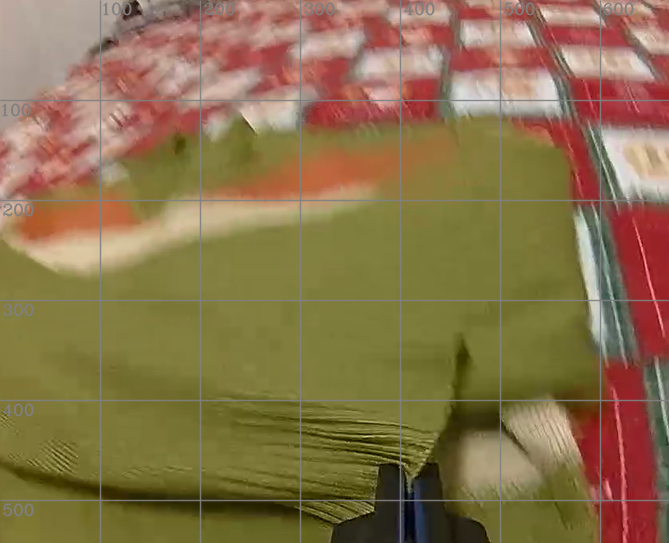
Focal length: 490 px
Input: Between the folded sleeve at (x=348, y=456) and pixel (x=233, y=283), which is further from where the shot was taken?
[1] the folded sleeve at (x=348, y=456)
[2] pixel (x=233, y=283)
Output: 2
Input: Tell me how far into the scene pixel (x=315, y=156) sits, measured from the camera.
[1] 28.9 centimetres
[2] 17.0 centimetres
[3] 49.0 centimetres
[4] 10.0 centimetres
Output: 1
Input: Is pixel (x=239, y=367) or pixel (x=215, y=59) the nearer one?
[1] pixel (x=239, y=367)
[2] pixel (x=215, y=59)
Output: 1
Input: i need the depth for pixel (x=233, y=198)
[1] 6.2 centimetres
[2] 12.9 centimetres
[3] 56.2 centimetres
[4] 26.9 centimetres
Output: 4
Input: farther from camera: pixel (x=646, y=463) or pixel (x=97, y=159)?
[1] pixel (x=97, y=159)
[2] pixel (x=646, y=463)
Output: 1
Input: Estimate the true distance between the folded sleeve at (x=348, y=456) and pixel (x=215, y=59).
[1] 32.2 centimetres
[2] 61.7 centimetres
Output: 2
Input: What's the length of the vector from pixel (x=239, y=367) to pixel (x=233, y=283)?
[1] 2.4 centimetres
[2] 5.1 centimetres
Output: 2
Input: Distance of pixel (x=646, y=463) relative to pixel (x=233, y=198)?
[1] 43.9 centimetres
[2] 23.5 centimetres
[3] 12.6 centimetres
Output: 2
